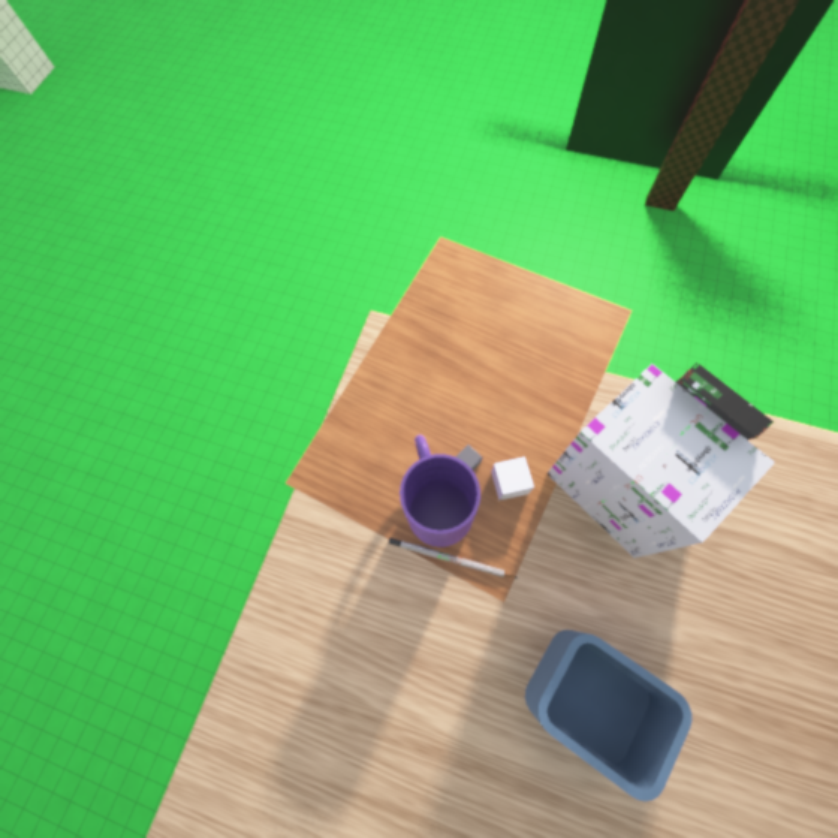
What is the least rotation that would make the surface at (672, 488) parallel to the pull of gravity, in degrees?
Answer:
90 degrees
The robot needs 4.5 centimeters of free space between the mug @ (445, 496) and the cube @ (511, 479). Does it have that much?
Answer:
no
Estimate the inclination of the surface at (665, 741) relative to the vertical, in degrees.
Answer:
1 degree
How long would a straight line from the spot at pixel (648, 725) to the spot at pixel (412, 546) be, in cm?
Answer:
27.4 centimeters
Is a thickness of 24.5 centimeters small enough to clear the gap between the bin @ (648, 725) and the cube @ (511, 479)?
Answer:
no
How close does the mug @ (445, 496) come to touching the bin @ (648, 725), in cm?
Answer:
13.3 centimeters
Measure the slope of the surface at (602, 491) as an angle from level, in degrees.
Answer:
90 degrees
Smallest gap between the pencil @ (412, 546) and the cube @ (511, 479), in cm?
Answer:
7.3 centimeters
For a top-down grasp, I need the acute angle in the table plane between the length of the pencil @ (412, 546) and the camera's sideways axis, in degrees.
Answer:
16 degrees
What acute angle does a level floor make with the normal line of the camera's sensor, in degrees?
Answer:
69 degrees
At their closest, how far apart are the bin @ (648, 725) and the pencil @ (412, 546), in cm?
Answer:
6.4 centimeters
